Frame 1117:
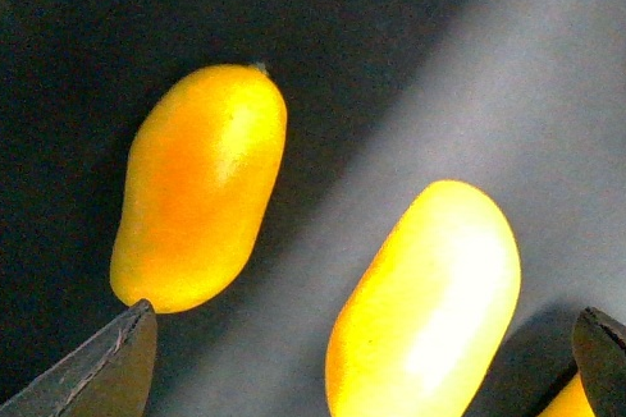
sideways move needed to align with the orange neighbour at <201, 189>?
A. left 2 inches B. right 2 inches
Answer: A
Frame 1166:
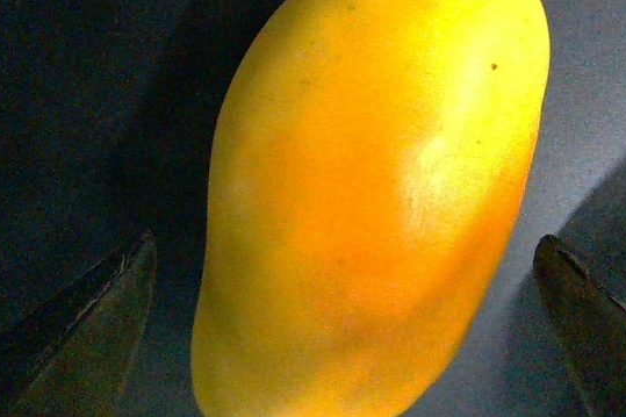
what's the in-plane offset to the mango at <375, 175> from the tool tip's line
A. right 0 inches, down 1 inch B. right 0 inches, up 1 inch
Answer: B
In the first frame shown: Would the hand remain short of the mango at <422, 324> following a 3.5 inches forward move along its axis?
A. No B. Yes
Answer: A
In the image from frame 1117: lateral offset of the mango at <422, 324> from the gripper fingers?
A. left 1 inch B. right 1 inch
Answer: B
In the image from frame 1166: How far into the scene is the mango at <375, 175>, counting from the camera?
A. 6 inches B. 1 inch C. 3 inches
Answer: C
